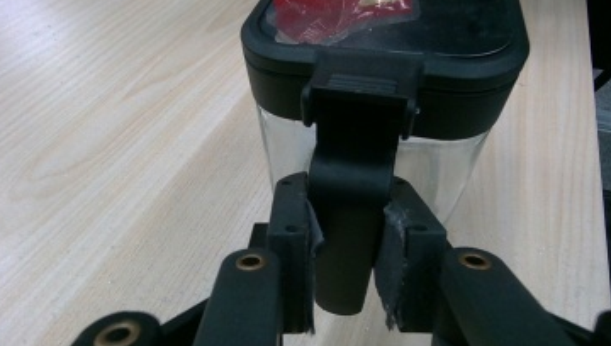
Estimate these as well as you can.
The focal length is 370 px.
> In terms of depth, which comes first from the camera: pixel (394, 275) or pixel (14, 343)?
Pixel (394, 275)
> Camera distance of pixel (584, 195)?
Approximately 0.168 metres
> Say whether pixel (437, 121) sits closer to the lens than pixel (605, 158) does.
Yes
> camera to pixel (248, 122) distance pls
Approximately 0.209 metres
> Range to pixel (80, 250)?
Approximately 0.161 metres
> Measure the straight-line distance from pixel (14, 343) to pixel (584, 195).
Approximately 0.245 metres
